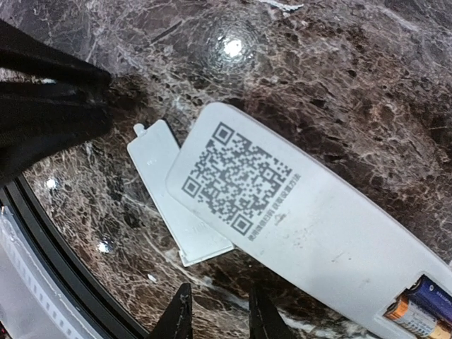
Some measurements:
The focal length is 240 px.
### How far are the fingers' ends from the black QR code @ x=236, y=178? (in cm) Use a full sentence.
The gap between the jaw tips and the black QR code @ x=236, y=178 is about 5.5 cm.

